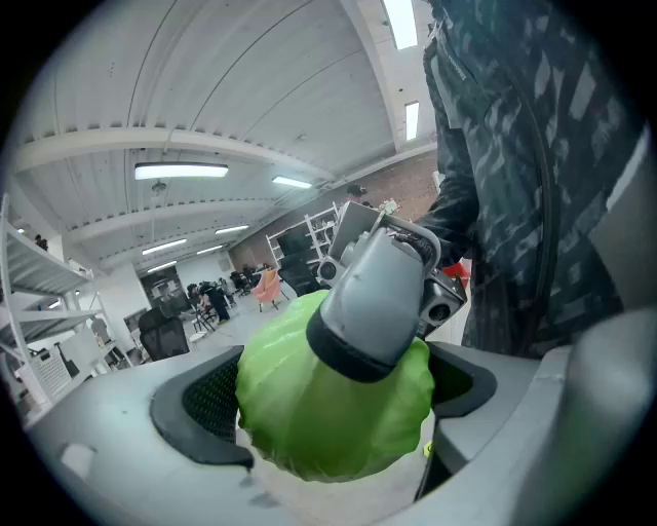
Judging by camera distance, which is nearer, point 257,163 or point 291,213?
point 257,163

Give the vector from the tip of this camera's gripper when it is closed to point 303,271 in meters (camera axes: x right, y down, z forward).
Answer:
(-0.424, 0.063, 2.178)

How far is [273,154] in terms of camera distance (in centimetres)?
229.4

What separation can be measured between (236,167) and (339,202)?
114.42 inches

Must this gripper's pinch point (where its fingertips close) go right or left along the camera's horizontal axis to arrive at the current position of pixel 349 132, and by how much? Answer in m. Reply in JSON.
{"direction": "right", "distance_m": 0.346}

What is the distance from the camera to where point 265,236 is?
17.643 feet

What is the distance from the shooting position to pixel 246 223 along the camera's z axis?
5.194 meters

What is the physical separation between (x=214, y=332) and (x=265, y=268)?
283.3 centimetres

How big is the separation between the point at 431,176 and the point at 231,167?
4.754 metres

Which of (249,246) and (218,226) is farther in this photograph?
(249,246)

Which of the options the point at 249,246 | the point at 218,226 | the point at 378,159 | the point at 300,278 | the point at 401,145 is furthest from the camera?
the point at 249,246

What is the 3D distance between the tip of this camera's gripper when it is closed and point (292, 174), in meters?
4.157

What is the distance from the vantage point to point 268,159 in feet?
7.352

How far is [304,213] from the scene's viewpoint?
191.02 inches

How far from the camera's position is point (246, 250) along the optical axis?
564.0cm

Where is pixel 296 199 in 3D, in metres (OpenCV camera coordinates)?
(-1.149, -2.111, 4.797)

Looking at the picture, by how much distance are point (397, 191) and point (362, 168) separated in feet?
3.908

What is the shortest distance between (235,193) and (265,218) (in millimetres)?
1989

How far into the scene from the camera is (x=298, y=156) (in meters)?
2.802

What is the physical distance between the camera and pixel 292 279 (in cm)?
219.4

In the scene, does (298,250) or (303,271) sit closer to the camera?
(303,271)

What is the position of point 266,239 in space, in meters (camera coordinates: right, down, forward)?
(-2.369, -0.883, 5.378)

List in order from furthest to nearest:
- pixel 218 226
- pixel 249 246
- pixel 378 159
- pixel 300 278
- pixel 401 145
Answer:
pixel 249 246 > pixel 218 226 > pixel 378 159 > pixel 401 145 > pixel 300 278

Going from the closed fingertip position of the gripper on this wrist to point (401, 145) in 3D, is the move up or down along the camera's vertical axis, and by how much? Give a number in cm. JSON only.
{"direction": "up", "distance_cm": 313.2}

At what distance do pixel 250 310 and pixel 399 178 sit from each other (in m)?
5.614

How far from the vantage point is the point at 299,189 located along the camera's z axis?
4.473 m

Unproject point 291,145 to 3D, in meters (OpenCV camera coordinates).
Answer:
(-0.728, -2.156, 2.358)
